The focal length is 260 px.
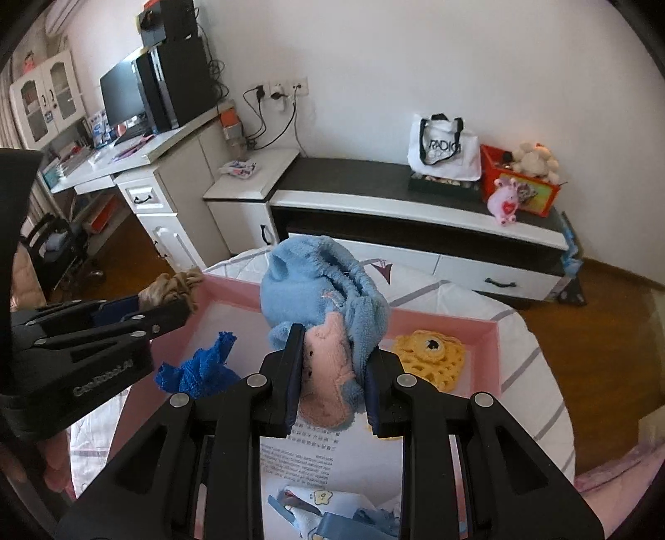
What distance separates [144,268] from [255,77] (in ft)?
4.550

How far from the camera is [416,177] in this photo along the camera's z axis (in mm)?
898

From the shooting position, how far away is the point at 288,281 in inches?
4.89

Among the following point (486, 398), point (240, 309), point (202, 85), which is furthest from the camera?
point (202, 85)

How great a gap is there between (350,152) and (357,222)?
381 millimetres

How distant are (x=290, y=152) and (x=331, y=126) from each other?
23.4cm

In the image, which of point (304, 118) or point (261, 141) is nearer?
point (304, 118)

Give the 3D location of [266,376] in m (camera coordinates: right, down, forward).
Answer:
(-0.020, 0.034, 0.076)

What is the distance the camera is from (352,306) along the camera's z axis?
0.104 metres

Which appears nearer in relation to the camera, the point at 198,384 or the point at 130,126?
the point at 198,384

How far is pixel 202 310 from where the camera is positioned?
0.818 feet

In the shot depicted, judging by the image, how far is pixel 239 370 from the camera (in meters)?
0.211

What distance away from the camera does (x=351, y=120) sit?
963 millimetres

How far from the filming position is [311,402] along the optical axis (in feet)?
0.298

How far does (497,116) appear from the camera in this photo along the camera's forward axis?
738mm

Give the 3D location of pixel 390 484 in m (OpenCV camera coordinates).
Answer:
(0.046, 0.160, 0.139)

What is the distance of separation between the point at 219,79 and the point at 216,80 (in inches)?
0.57

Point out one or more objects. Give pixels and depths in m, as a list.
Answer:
- tray (486, 327): 0.179 m
- printed sheet (307, 452): 0.162 m
